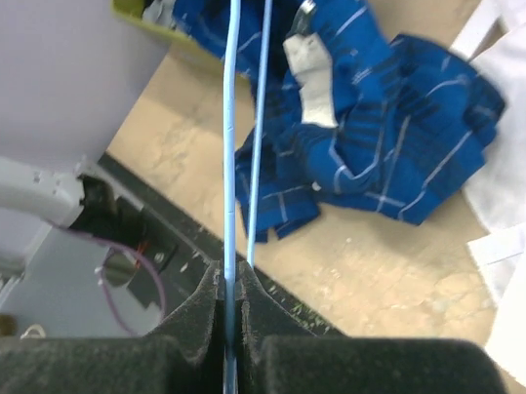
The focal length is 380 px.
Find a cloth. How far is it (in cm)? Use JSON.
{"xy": [417, 114], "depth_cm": 35.7}
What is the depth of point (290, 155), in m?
0.43
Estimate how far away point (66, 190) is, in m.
0.54
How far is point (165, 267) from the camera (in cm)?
63.0
